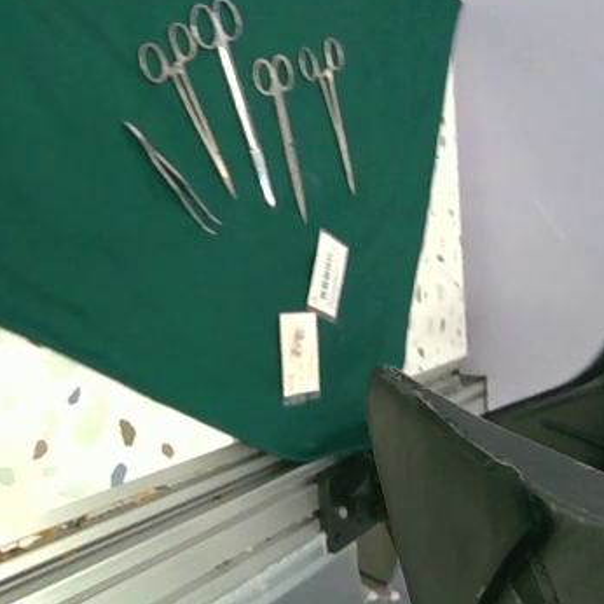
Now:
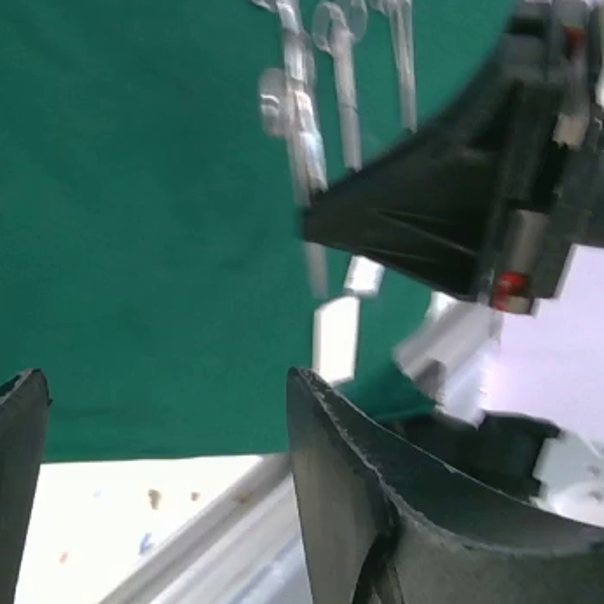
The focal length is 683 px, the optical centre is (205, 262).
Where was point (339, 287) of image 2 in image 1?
[302, 300]
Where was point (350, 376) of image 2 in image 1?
[317, 391]
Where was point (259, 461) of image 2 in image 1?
[232, 445]
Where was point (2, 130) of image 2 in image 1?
[9, 62]
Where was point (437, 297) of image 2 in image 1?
[410, 360]
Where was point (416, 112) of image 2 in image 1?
[356, 171]
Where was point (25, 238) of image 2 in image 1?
[21, 143]
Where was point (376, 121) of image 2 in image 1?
[315, 164]
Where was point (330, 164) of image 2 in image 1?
[278, 186]
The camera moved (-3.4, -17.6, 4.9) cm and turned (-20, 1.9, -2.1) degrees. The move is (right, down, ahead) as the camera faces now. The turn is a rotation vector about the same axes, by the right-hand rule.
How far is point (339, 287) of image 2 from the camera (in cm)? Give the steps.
Same point in image 1: (302, 300)
Lens distortion: small
Corrected for the turn = (302, 300) rotated by (20, -1.9, 2.1) degrees = (285, 59)
Disparity in y = 59 - 287 = -228 px
Pixels from centre = 59 - 262 = -203 px
Depth = (focal length × move down - pixels from centre × move ahead) / disparity = (683 × (-17.6) - (-203) × 4.9) / (-228) = (-12020.8 - (-994.7)) / (-228) = -11026.1 / (-228) = 48.4 cm
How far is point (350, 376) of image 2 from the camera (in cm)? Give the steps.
Same point in image 1: (317, 391)
Lens distortion: small
Corrected for the turn = (317, 391) rotated by (20, -1.9, 2.1) degrees = (293, 154)
Disparity in y = 154 - 376 = -222 px
Pixels from centre = 154 - 262 = -108 px
Depth = (focal length × move down - pixels from centre × move ahead) / disparity = (683 × (-17.6) - (-108) × 4.9) / (-222) = (-12020.8 - (-529.2)) / (-222) = -11491.6 / (-222) = 51.8 cm
